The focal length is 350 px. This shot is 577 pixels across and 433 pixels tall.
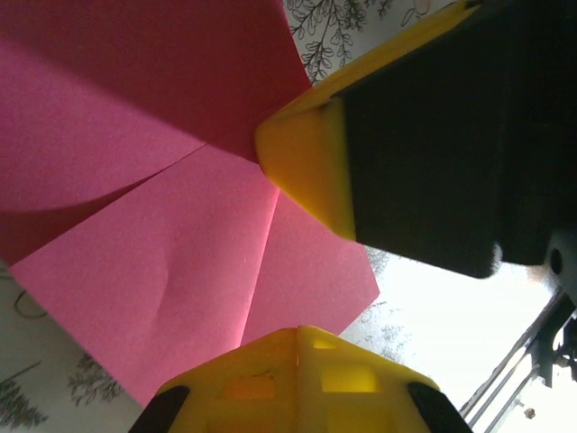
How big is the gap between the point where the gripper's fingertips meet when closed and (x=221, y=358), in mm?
26

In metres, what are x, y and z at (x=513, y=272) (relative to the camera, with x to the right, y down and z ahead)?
(0.148, 0.037, 0.232)

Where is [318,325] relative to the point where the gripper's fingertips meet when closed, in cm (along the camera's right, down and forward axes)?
(0.9, 0.8, 4.4)

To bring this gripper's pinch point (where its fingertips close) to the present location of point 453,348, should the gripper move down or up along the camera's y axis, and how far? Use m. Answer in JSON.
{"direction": "down", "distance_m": 0.043}

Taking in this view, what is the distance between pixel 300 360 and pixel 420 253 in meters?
0.037

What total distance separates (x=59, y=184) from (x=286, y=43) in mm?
73

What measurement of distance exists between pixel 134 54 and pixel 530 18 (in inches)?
3.23

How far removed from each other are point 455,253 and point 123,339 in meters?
0.088

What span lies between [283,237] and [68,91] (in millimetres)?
73

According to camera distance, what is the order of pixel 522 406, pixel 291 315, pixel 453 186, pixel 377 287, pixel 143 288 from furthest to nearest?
1. pixel 522 406
2. pixel 377 287
3. pixel 291 315
4. pixel 143 288
5. pixel 453 186

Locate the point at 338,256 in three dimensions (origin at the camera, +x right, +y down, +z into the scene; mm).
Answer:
(18, 15, 136)

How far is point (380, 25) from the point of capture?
4.93 inches

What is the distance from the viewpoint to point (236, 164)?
10.5 cm

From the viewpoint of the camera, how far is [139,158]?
9.0cm

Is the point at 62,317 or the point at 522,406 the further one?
the point at 522,406

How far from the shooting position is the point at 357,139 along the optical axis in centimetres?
7.3

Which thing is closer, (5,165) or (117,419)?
(5,165)

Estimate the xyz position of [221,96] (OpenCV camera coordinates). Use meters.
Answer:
(-0.020, -0.034, 0.098)

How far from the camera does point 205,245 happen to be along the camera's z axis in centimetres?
10.4

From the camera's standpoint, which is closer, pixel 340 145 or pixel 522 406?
pixel 340 145

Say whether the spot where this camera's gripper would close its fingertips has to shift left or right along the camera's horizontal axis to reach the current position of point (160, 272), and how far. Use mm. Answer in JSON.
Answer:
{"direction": "left", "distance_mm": 38}

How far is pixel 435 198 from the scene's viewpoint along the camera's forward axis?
0.075 metres

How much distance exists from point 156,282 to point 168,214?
0.019 m

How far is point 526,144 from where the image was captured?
7.1cm

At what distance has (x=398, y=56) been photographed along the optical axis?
7.1cm

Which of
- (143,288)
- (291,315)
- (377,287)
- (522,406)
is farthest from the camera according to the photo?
(522,406)

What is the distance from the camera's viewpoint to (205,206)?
10.2cm
